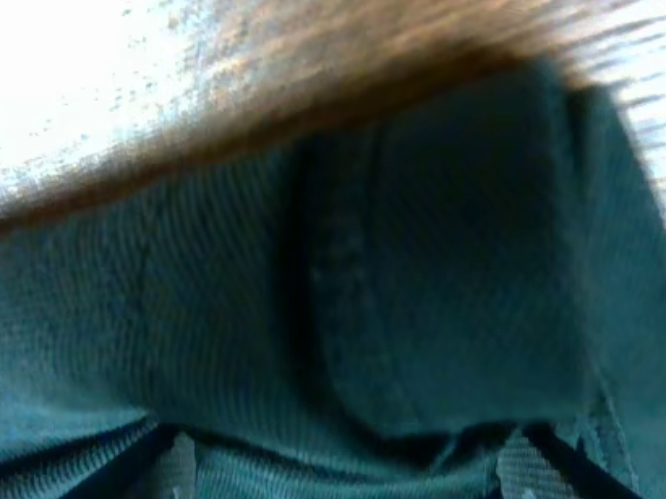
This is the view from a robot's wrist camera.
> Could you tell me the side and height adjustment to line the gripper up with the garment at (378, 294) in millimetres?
right 3 mm and up 36 mm
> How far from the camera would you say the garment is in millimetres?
70 mm
